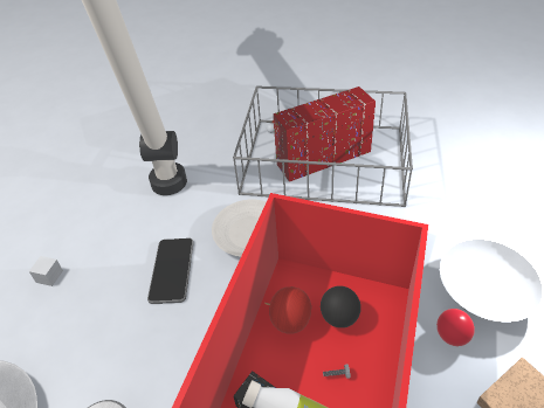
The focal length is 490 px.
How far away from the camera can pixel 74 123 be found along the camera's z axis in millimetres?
1289

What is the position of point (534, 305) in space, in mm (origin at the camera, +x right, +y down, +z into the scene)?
(426, 163, 815)

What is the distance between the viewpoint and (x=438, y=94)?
128.6 centimetres

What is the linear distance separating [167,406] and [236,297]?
7.94 inches

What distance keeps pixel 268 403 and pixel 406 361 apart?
0.182 metres

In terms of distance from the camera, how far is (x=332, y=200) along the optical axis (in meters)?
1.038

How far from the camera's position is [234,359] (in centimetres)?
79.3

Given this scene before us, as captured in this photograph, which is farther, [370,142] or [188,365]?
[370,142]

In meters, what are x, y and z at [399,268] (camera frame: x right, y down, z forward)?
(0.218, 0.108, 0.853)

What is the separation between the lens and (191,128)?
1.246 meters

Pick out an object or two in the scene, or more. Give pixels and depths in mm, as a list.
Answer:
- ball [341,306]: 801 mm
- phone [171,271]: 936 mm

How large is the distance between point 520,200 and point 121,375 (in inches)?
32.55

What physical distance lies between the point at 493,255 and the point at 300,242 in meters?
0.351

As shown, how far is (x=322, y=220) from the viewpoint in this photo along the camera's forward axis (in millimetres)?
829

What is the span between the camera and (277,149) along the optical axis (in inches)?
42.58

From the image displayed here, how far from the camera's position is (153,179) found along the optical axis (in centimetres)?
107.2
